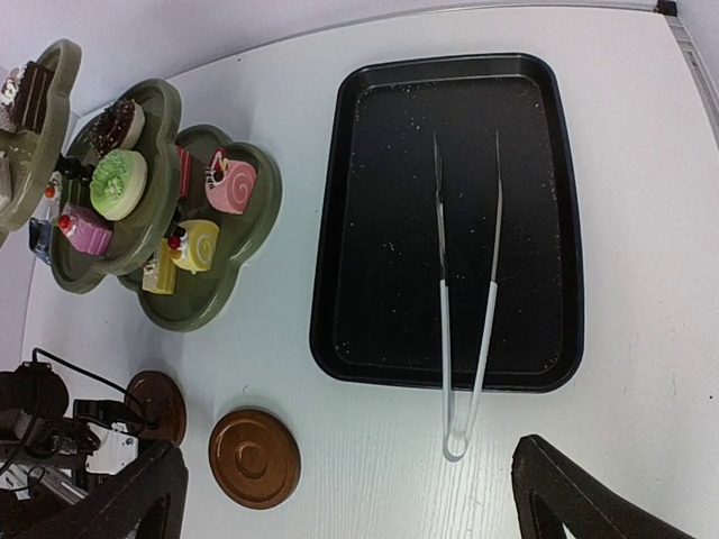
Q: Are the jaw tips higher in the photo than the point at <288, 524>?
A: yes
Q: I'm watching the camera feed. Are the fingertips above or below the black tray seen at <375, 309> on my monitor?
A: below
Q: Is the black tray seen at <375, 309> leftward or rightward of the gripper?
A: right
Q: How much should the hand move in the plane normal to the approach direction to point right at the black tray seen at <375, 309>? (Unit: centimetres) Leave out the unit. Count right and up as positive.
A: 2.6, -10.5
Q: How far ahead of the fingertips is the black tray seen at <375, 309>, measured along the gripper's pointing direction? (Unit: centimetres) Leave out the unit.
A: 24.6
